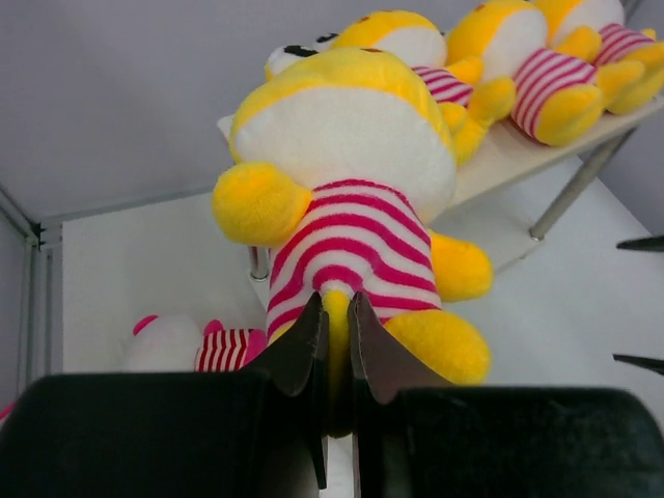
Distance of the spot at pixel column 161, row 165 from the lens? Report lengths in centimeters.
Roughly 73.4 cm.
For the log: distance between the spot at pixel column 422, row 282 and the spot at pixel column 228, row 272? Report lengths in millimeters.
My estimate is 581 mm.
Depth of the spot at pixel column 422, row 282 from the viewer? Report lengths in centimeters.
Maybe 15.8 cm.
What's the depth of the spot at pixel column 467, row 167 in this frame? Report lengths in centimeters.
Roughly 38.9 cm from the viewpoint.
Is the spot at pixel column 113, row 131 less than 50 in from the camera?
Yes
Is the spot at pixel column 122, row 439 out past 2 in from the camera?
No
